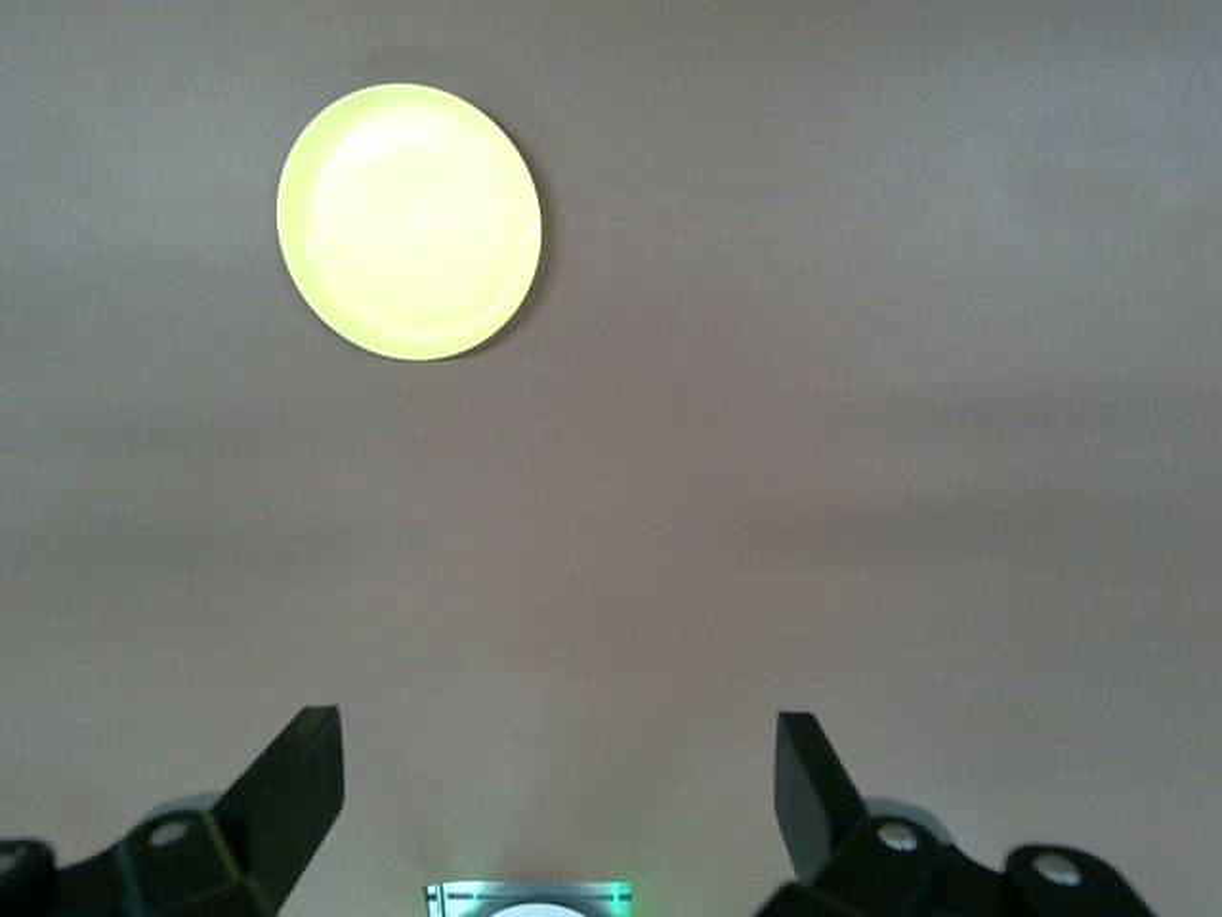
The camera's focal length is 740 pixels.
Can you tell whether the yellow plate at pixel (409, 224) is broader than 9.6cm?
Yes
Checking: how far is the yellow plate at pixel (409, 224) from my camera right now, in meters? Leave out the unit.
0.527
